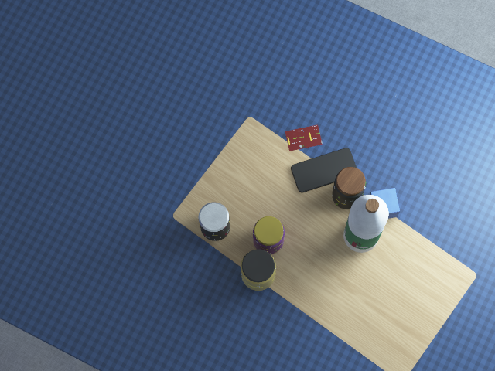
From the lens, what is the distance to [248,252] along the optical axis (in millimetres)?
2805

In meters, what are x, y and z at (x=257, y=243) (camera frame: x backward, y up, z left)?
(-2.820, -0.141, -0.025)

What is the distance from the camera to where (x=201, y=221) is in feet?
9.22

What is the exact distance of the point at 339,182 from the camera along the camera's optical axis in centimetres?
279.9

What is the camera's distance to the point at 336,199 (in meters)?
2.88

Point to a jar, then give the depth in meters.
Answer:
(348, 187), 2.796 meters

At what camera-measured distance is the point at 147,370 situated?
282.9 centimetres

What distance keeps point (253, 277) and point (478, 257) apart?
0.57 meters

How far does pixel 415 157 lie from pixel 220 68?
55.1 cm

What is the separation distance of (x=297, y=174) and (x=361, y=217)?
1.107 ft

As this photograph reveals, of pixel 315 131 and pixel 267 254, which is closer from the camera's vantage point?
pixel 267 254

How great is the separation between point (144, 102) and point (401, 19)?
1.31 meters

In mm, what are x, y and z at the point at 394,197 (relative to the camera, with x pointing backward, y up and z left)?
(-2870, -29, -361)

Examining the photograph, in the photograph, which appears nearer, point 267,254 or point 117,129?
point 267,254

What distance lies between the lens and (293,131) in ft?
9.78

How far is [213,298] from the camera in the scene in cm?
287.3

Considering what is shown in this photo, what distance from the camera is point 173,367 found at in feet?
9.29
